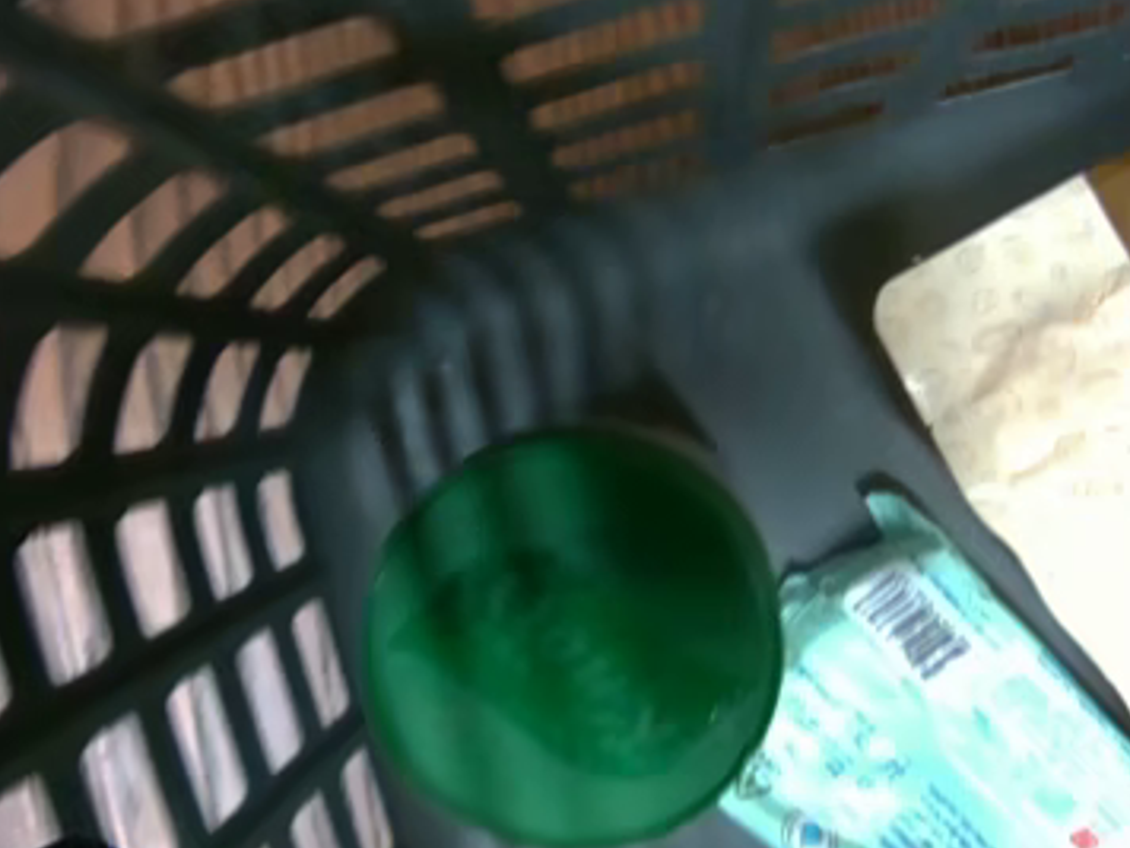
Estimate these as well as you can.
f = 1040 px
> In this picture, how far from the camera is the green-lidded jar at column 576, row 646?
161 mm.
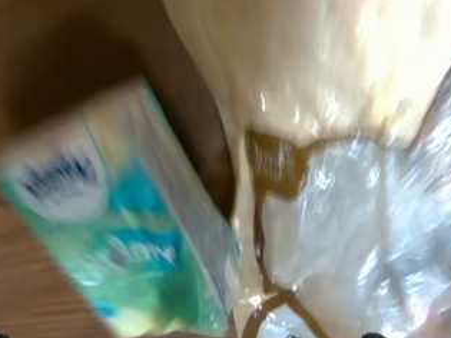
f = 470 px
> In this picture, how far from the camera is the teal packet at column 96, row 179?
125 mm.
